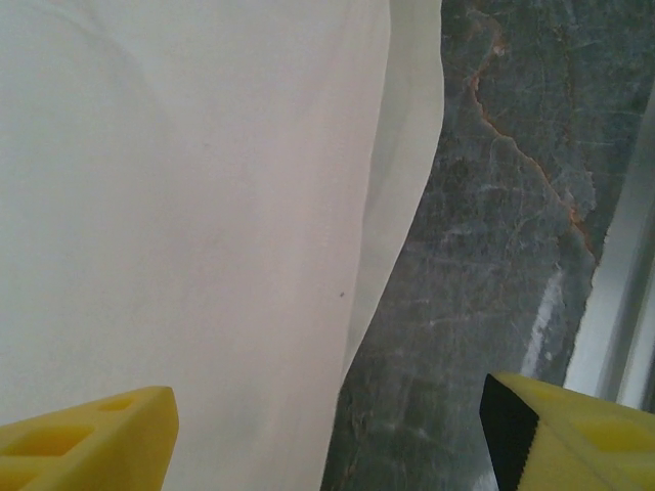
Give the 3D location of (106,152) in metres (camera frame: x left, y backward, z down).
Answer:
(0.110, -0.203, -0.048)

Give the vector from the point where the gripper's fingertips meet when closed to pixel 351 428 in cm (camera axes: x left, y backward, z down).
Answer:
(-1.0, -6.4, 3.7)

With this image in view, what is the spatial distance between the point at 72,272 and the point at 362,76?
0.170 metres

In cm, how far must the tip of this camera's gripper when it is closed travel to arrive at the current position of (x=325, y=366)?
7.3

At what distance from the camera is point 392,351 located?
0.544 feet

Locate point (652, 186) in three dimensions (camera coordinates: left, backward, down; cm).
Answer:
(-14.8, -17.9, -2.7)

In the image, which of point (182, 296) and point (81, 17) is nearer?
point (182, 296)

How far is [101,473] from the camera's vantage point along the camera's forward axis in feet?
0.215

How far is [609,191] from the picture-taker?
0.180 metres

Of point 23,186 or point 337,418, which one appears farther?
point 23,186

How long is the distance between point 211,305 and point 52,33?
19.1cm

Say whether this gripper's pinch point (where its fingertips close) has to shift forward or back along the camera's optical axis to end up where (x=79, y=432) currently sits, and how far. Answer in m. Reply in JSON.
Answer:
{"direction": "back", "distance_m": 0.022}

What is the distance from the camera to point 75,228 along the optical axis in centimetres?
19.1

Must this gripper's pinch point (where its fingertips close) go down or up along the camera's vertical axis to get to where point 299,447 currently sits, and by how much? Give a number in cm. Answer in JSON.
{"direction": "down", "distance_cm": 4.4}

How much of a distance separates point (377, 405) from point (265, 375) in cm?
4.7

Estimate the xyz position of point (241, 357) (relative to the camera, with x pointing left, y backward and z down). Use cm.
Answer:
(3.4, -16.8, 4.6)

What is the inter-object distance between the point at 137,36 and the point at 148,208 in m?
0.108

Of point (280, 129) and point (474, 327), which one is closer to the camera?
point (474, 327)

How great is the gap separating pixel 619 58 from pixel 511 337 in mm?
155

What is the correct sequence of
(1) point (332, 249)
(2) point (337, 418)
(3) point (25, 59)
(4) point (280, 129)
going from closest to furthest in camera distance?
(2) point (337, 418) < (1) point (332, 249) < (4) point (280, 129) < (3) point (25, 59)

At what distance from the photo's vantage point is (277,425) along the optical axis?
0.524ft

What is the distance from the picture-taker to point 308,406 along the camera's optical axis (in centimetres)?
16.1

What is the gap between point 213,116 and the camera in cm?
20.5

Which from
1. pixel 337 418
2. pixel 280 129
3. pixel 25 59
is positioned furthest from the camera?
pixel 25 59

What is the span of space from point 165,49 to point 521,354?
234 millimetres

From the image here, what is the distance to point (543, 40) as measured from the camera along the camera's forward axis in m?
0.207

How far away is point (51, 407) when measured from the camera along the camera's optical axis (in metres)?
0.166
